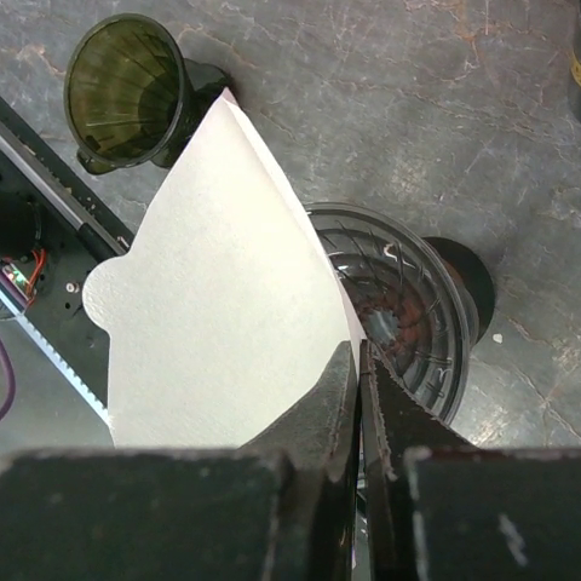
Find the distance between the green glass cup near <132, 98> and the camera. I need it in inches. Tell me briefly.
It's 16.2 inches away.
